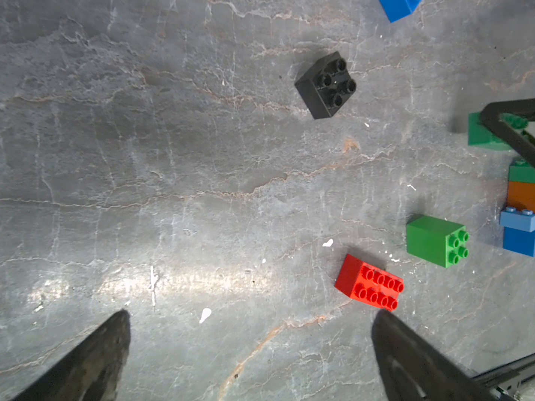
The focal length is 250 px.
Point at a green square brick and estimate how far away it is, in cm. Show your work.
Location: (437, 238)
Edges: (432, 262), (442, 219)
Size in pixels = sqrt((442 - 432)^2 + (262 - 219)^2) = 44 px
Physical size ≈ 4.2 cm
Distance = focal length * physical size / size in pixels = 250 * 4.2 / 44 = 23.9 cm
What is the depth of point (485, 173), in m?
0.321
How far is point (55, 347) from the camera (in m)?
0.143
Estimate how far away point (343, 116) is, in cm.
21.2
